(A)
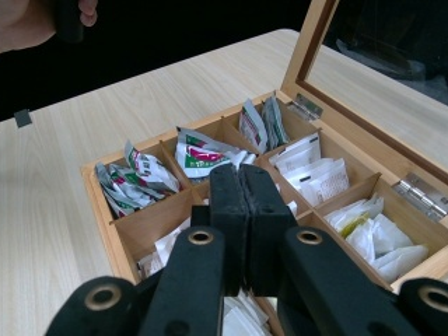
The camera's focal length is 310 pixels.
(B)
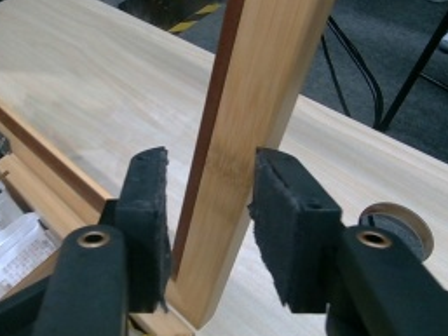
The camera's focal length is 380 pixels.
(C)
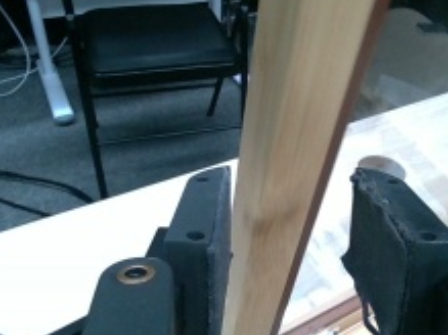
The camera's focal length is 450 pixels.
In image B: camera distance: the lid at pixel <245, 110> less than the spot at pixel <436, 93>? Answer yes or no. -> Yes
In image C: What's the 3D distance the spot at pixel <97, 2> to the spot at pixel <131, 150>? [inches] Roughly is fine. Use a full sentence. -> The vector from the spot at pixel <97, 2> to the spot at pixel <131, 150> has a length of 19 inches.
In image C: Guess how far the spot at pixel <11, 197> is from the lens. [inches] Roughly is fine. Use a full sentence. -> From where the picture was taken, the spot at pixel <11, 197> is about 53 inches away.
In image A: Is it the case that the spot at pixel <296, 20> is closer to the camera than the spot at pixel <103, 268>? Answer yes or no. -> No
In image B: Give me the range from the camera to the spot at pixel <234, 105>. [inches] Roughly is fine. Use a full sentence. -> The z-distance from the camera to the spot at pixel <234, 105> is 4 inches.
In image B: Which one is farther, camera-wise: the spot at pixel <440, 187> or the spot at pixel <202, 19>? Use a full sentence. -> Of the pair the spot at pixel <440, 187> and the spot at pixel <202, 19>, the one farther out is the spot at pixel <440, 187>.
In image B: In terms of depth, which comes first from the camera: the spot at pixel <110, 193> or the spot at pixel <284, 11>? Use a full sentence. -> The spot at pixel <110, 193> and the spot at pixel <284, 11> differ in depth, and the closer of them is the spot at pixel <284, 11>.
